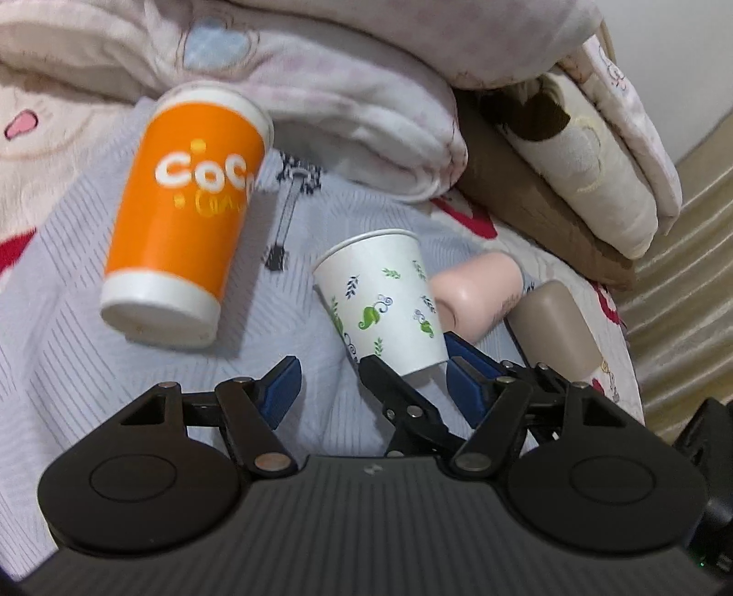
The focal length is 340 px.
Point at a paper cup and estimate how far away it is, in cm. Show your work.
Position in the image: (372, 280)
Opposite edges: (332, 319), (431, 291)
Size in the image = √((431 - 332)² + (319 - 291)²) = 103 px
True size ≈ 6.1 cm
Depth = focal length × true size / size in the image = 340 × 6.1 / 103 = 20.1 cm
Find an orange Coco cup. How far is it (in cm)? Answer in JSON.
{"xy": [205, 146], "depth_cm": 14.8}
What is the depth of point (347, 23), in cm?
22.6
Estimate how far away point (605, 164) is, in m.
0.42
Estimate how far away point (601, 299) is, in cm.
66.7
